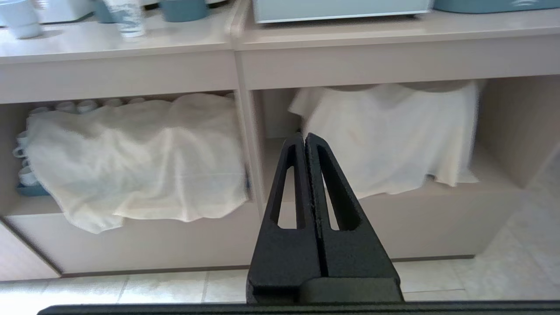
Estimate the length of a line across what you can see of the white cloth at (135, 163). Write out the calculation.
True span: about 37.9 cm
Edge pixels: (129, 104), (142, 218)
Span in the image = sqrt((142 - 129)^2 + (218 - 104)^2) = 115 px
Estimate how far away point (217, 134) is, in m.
0.868
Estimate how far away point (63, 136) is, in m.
0.891
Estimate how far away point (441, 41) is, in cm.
57.8
